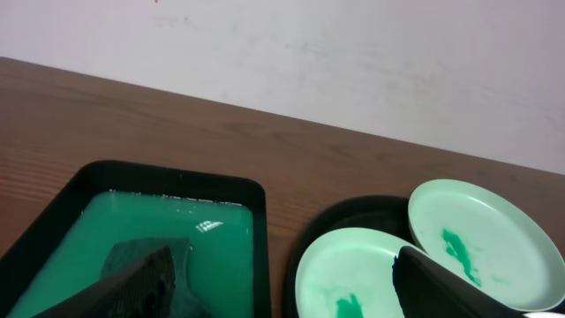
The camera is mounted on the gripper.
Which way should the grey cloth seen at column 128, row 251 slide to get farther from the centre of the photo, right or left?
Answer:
left
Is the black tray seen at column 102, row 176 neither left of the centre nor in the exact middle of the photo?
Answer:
no
